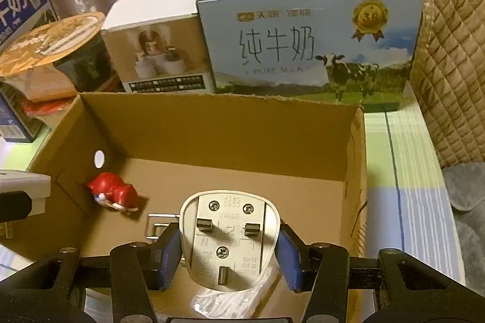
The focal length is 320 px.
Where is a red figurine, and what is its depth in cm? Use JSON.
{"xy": [113, 192], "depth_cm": 37.4}
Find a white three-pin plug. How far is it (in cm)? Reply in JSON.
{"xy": [227, 238], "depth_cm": 13.4}
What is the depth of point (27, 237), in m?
0.294
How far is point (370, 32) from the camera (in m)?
0.341
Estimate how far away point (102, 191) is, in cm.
37.7
